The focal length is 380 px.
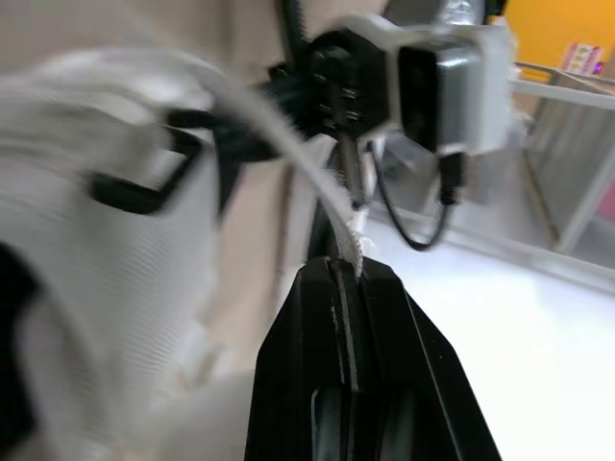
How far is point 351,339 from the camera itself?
6.3cm

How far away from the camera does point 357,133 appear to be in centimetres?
20.1

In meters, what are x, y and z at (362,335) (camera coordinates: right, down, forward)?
(0.009, 0.017, 0.064)

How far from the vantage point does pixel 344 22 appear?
0.198 metres

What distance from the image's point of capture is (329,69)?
0.633 ft

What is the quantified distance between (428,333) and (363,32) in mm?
171

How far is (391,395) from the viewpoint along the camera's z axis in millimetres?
57

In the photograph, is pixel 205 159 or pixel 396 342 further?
pixel 205 159

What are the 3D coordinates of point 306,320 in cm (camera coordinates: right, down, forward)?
(0.0, 1.5, 6.5)

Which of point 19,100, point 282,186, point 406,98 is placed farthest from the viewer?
point 282,186

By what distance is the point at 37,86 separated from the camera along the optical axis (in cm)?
13.2

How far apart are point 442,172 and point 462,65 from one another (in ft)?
0.177

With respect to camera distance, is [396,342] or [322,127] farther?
[322,127]

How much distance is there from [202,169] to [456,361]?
0.107m

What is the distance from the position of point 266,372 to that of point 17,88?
0.133 meters

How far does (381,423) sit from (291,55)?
0.616 feet

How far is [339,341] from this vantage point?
0.204 ft

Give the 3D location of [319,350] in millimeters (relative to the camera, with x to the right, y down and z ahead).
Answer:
(2, 19, 60)

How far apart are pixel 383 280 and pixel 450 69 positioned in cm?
10.7

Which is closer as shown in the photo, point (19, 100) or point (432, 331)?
point (432, 331)

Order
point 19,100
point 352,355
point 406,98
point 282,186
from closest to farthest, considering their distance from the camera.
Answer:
point 352,355, point 19,100, point 406,98, point 282,186

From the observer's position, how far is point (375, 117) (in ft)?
0.634

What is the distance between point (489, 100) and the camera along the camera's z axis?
151 mm
